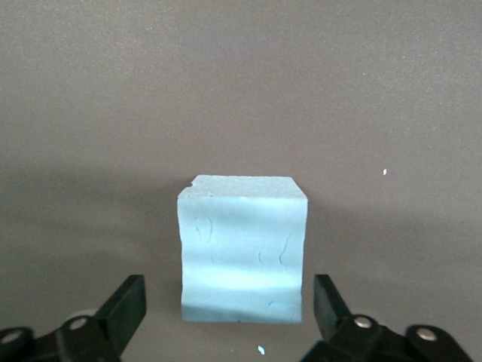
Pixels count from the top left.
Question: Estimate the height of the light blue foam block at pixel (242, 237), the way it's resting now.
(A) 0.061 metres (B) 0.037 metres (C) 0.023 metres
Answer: A

